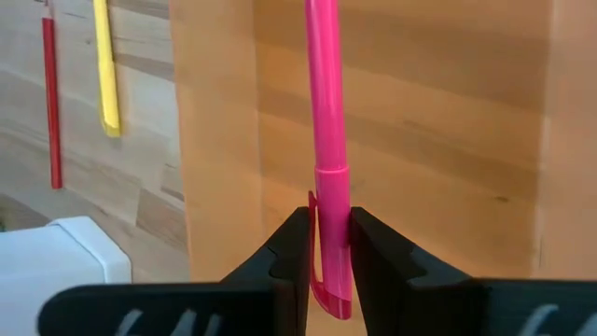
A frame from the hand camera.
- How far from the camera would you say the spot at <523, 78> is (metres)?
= 0.156
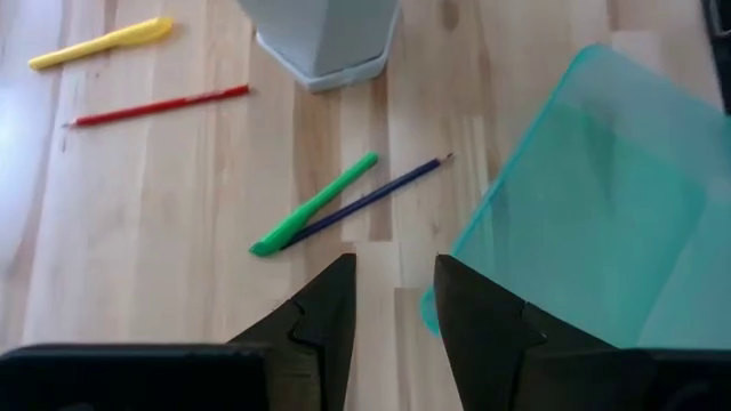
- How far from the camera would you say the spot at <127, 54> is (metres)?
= 0.353
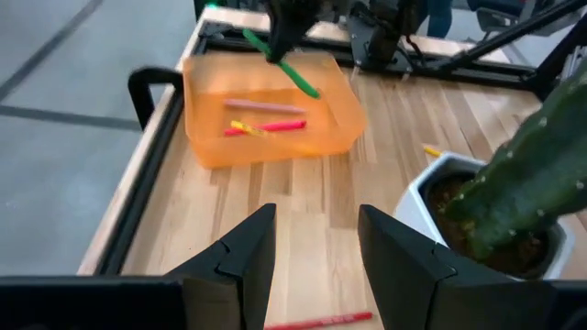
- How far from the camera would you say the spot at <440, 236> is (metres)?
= 0.243
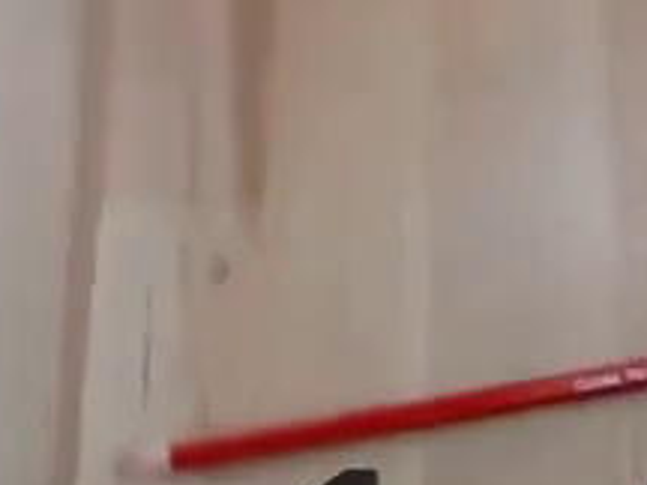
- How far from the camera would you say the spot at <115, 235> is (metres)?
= 0.265
